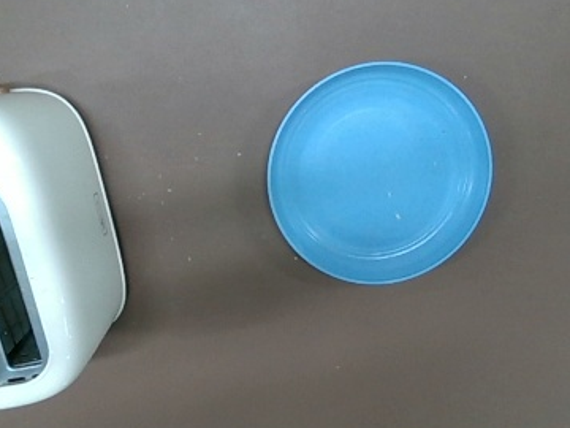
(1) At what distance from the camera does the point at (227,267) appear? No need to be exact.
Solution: 23 inches
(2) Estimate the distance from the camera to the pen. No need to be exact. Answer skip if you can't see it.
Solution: skip
